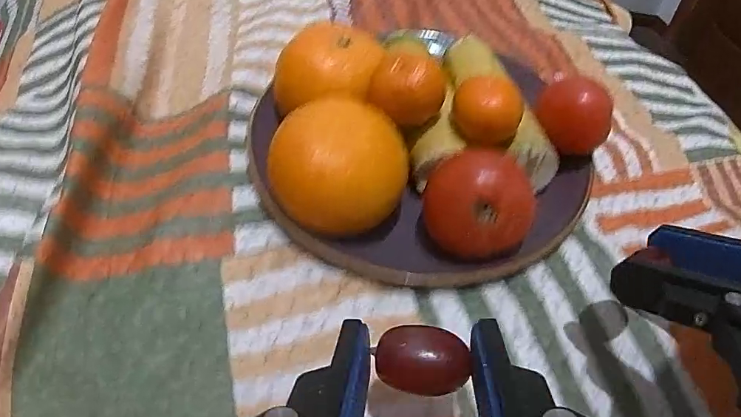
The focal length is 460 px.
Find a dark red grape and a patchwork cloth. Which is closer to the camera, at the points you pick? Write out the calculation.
Dark red grape: pixel (422, 370), depth ≈ 11.6 cm
Patchwork cloth: pixel (127, 156), depth ≈ 22.3 cm
Depths: 11.6 < 22.3
Answer: dark red grape
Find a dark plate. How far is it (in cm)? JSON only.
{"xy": [570, 222], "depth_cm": 21.9}
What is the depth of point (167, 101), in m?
0.257
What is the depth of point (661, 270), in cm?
13.6
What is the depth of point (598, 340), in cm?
19.0
